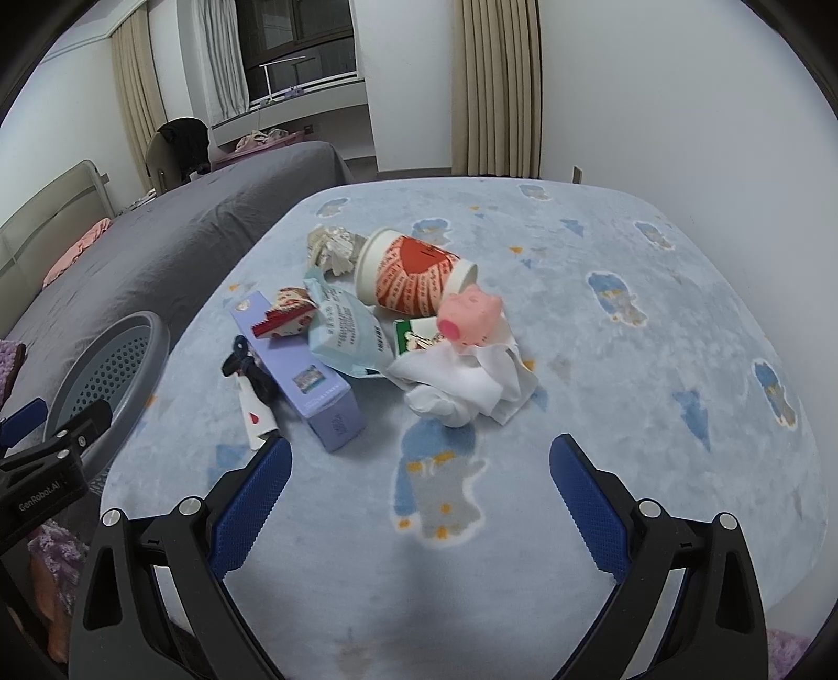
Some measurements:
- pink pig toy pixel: 472,312
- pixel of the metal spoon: Can't see any metal spoon
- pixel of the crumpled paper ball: 331,249
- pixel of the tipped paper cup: 414,280
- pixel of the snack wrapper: 286,312
